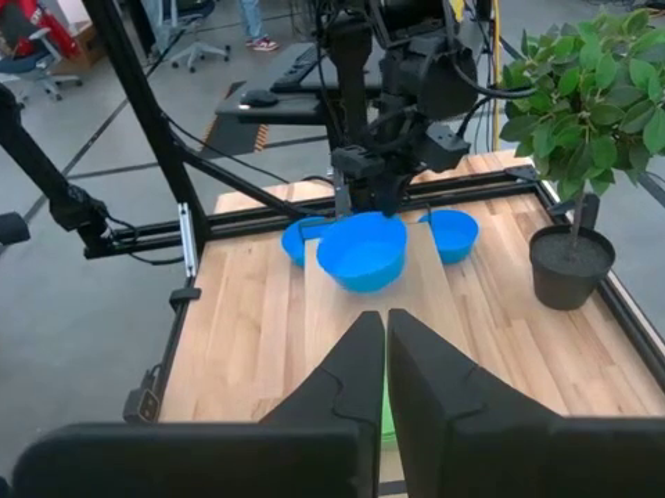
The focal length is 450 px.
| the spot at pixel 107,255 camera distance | 40.5in |
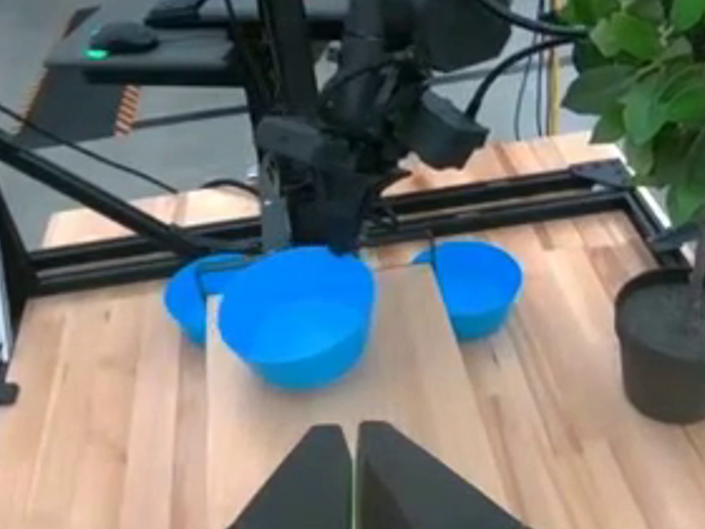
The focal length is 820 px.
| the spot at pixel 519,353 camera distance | 32.5in |
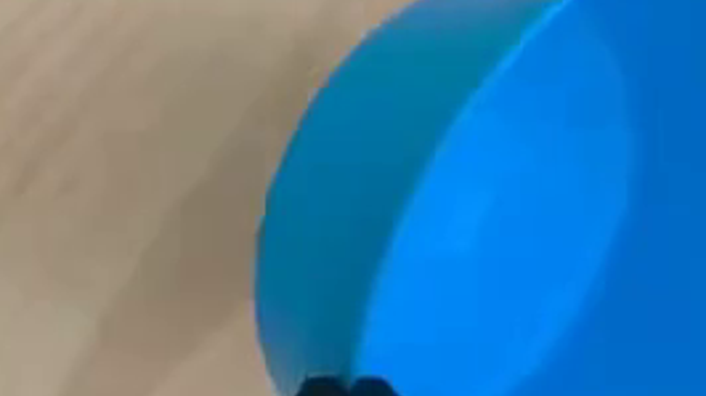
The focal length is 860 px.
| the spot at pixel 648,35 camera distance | 6.6in |
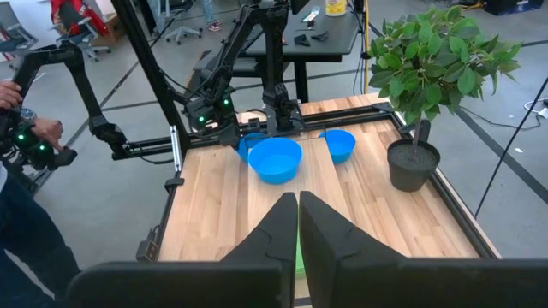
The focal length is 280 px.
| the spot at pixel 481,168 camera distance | 69.9in |
